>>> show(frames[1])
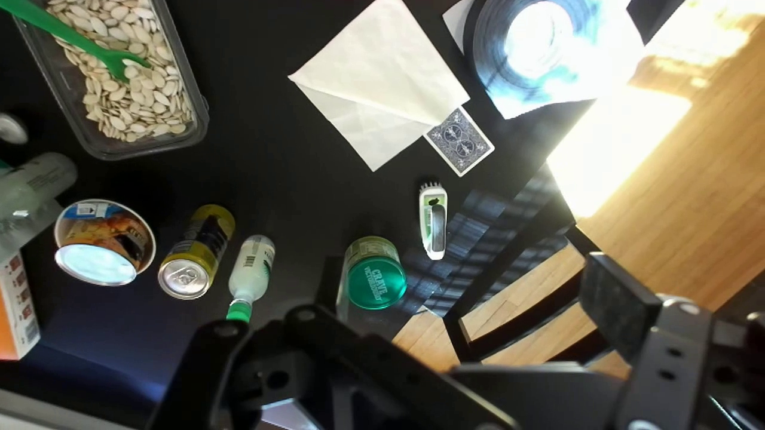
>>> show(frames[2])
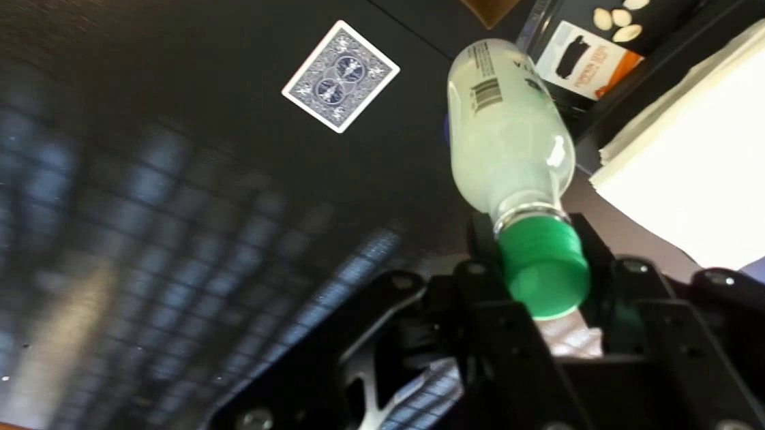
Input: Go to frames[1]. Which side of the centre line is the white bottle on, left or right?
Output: Left.
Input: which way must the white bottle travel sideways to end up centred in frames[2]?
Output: Left.
